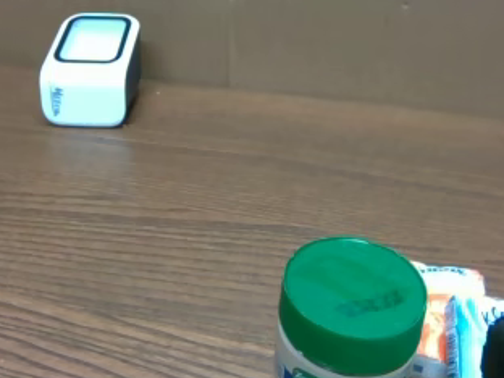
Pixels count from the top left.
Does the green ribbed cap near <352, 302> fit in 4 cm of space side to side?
no

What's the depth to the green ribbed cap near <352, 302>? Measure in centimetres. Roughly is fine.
That's 23 cm.

